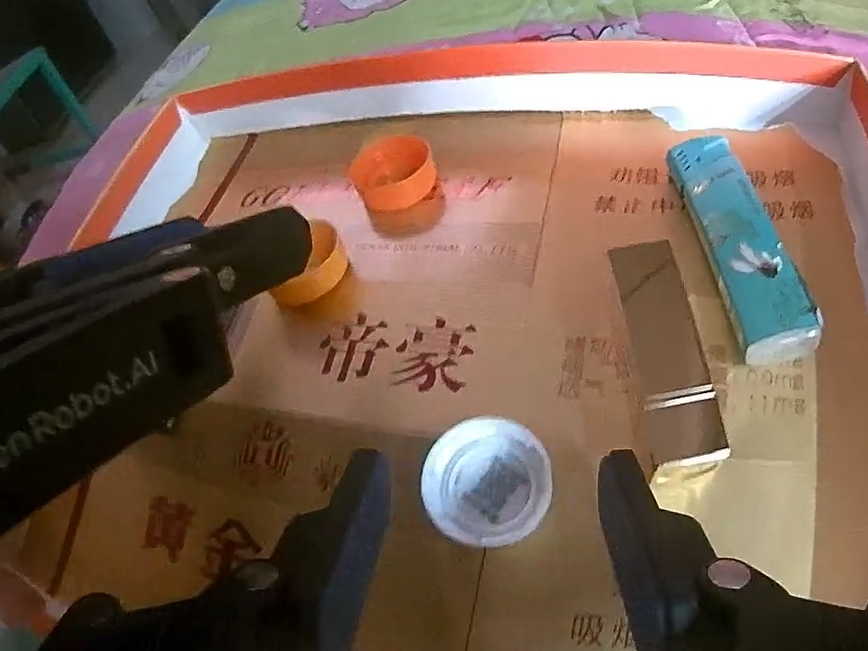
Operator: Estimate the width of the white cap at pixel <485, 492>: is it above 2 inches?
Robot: no
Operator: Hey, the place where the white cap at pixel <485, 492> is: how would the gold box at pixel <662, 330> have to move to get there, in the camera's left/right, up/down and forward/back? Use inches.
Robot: 1.7 inches left; 1.5 inches down; 0.1 inches back
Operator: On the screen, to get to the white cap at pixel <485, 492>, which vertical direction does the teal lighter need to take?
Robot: down
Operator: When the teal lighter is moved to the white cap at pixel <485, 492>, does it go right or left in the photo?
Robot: left
